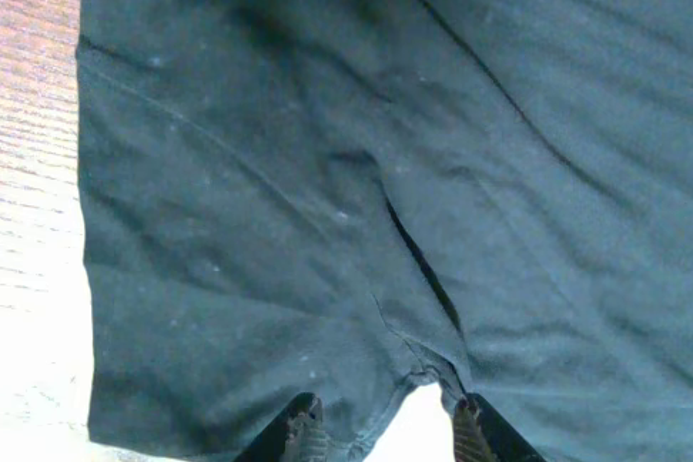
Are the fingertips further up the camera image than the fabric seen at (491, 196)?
No.
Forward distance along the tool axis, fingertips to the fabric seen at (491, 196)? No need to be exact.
5 in.
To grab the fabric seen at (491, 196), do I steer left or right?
Right.
